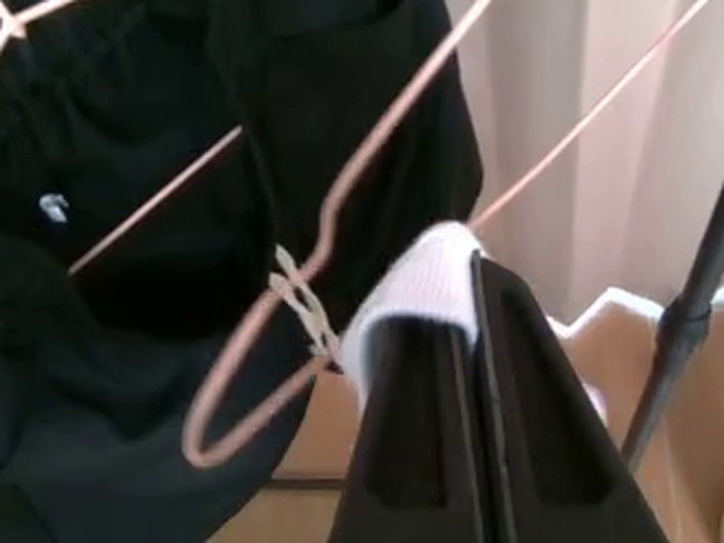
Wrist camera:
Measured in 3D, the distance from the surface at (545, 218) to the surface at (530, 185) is 7.9 centimetres.
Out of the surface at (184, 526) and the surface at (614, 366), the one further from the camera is the surface at (614, 366).
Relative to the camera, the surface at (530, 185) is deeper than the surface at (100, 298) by 61.6 centimetres.
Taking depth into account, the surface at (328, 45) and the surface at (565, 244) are 80.3 centimetres apart.
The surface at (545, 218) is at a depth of 112.4 centimetres.
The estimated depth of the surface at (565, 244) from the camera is 115.9 centimetres.
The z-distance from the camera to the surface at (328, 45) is 44.2 centimetres.
